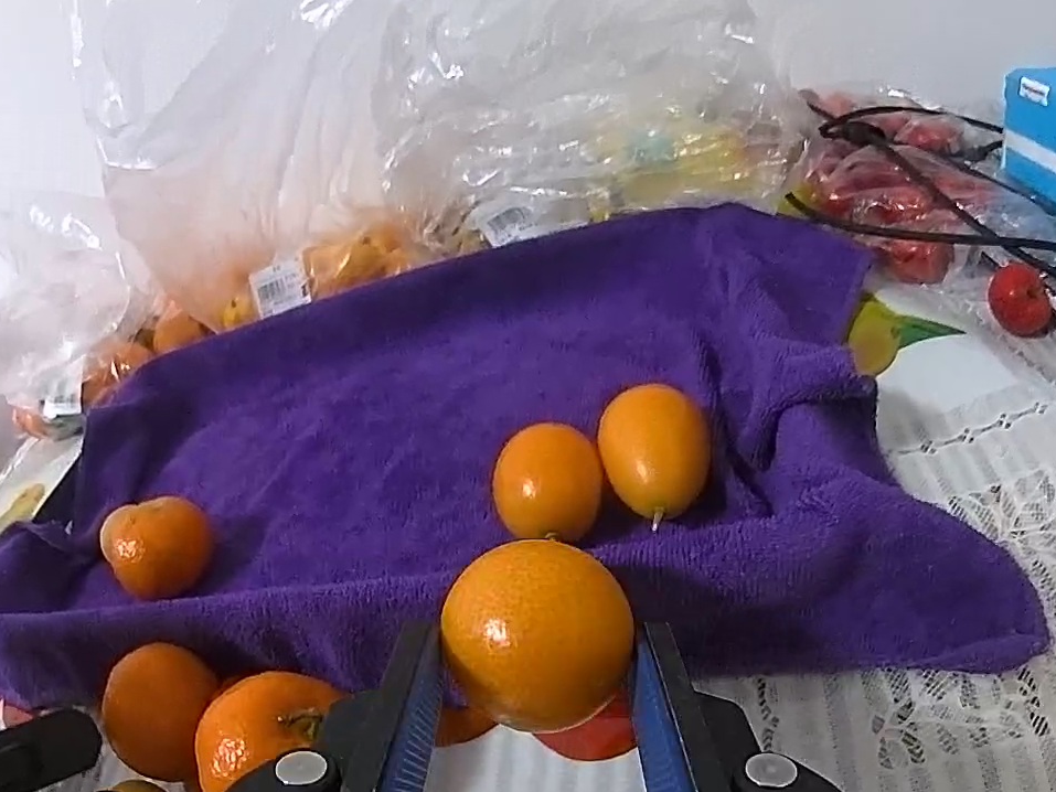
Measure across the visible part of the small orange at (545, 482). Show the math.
Actual size ≈ 3.1 cm
Edges: (492, 482), (603, 482)
Size in the image = 603 - 492 = 111 px
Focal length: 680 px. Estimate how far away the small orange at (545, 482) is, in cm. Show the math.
Depth = focal length * actual size / size in the image = 680 * 3.1 / 111 = 19.0 cm
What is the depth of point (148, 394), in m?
0.334
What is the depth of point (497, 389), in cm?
27.3
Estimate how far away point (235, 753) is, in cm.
12.7
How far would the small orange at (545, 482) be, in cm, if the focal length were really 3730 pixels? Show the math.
Depth = focal length * actual size / size in the image = 3730 * 3.1 / 111 = 104.2 cm
